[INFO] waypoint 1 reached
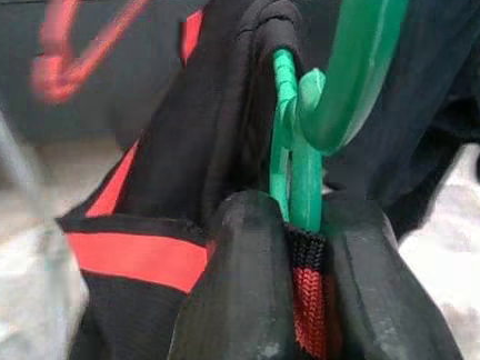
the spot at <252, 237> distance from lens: 7 centimeters.
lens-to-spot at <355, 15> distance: 6 centimeters.
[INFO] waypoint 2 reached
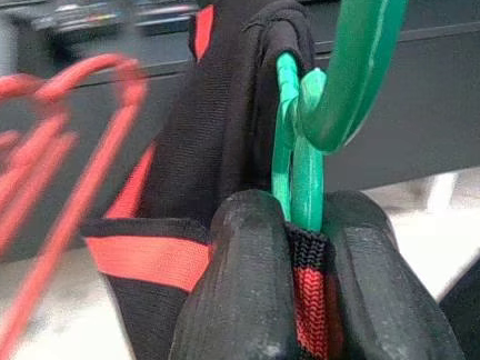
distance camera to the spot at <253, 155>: 12 centimeters.
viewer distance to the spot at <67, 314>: 94 centimeters.
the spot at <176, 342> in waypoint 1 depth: 6 centimeters.
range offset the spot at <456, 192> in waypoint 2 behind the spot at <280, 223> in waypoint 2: 108 centimeters.
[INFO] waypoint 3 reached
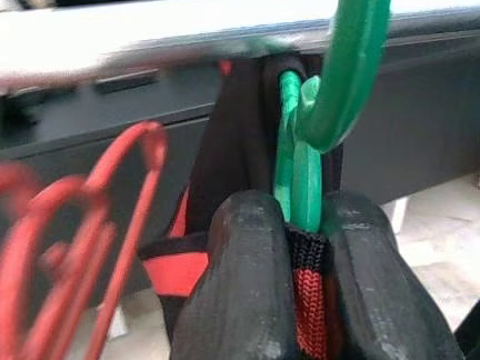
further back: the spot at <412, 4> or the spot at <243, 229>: The spot at <412, 4>.
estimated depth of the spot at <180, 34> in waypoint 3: 12 centimeters.
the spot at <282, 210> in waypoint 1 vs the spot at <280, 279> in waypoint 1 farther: The spot at <282, 210> in waypoint 1.
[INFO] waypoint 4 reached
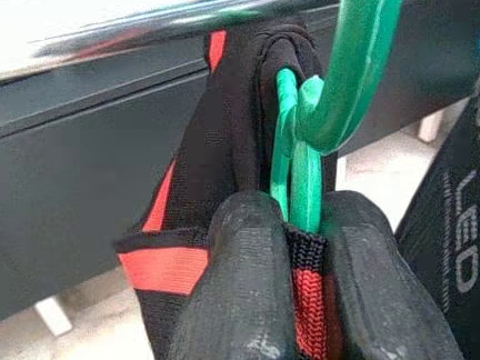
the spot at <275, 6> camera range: 11 centimeters.
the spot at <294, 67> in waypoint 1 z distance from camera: 12 centimeters.
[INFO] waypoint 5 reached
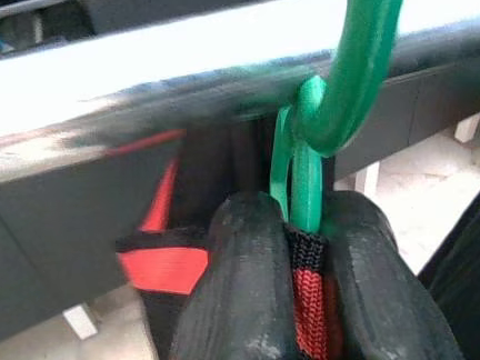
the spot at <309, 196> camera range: 9 centimeters.
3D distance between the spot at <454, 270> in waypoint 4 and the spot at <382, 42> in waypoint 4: 32 centimeters.
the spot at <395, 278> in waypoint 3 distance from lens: 6 centimeters.
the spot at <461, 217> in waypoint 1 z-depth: 110 centimeters.
